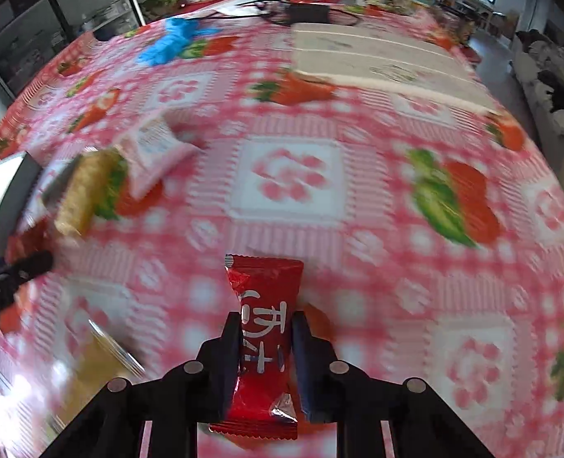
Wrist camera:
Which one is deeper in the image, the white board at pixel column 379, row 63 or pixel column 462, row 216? Looks like the white board at pixel column 379, row 63.
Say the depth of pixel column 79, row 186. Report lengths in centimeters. Estimated at 15.9cm.
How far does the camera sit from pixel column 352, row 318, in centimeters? Around 12.5cm.
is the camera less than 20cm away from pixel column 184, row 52 no
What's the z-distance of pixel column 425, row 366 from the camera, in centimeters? Looks like 10.9cm.
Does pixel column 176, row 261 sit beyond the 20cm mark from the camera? no
